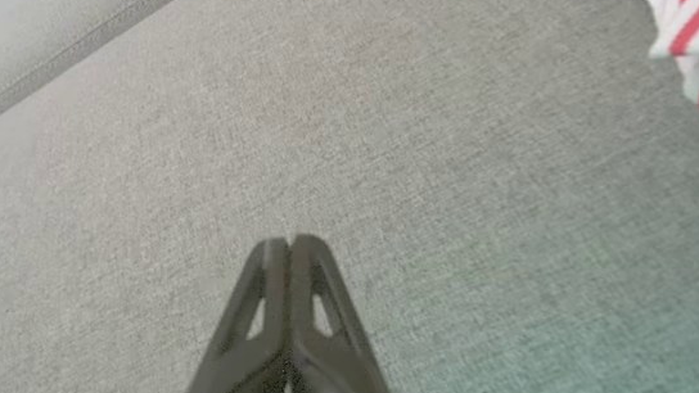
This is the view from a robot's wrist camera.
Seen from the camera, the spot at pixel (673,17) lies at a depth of 13.0 cm.
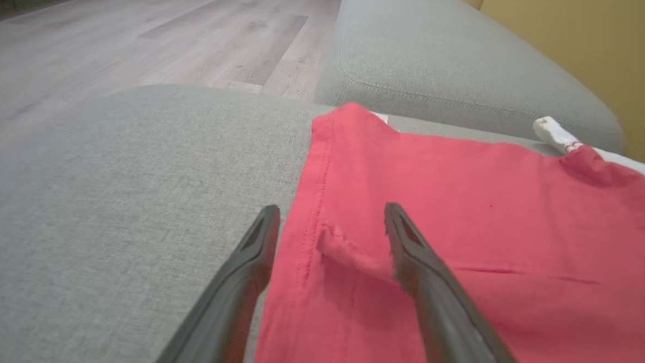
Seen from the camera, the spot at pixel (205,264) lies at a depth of 12.9 cm.
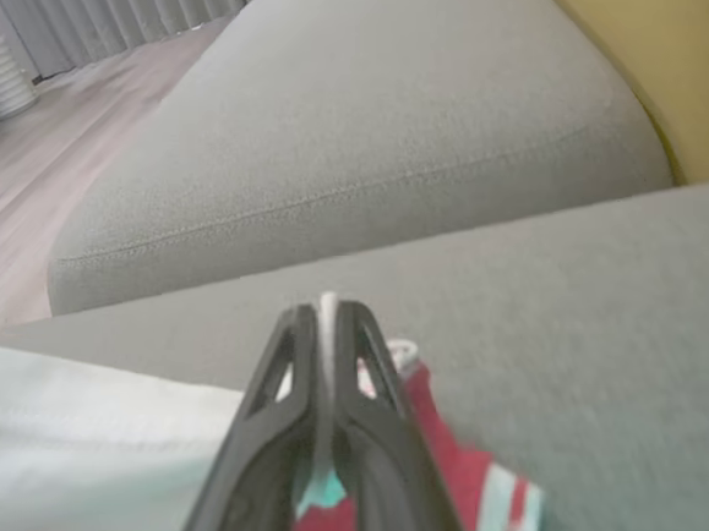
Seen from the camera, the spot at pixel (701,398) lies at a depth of 18.1 cm.
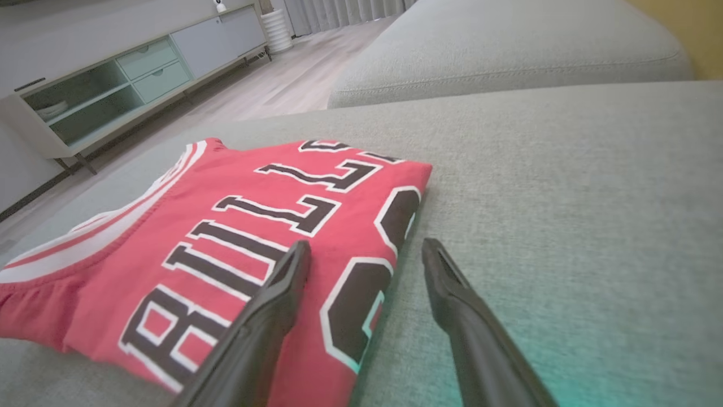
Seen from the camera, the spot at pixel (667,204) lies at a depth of 11.3 cm.
